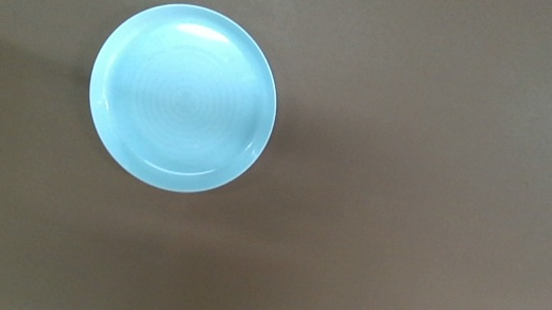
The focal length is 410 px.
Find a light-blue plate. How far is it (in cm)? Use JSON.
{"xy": [183, 91], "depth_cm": 42.2}
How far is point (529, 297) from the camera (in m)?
0.52
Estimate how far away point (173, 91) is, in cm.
42.1
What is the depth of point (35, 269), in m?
0.49
